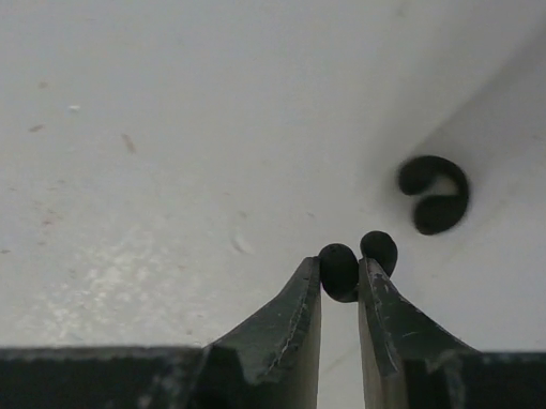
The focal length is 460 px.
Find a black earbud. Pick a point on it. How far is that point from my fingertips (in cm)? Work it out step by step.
Where the fingertips would meet: pixel (340, 267), depth ≈ 14.9 cm
Black earbud: pixel (440, 211), depth ≈ 15.4 cm
Forward = object depth - fingertip depth = 15.4 - 14.9 = 0.5 cm
Right of the fingertips ≈ 3.3 cm
Down from the fingertips ≈ -1.8 cm
Total distance = √(forward² + right² + down²) = √(0.5² + 3.3² + (-1.8)²) = 3.8 cm
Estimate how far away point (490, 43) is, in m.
0.140
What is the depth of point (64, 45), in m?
0.159
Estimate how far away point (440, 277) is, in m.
0.173
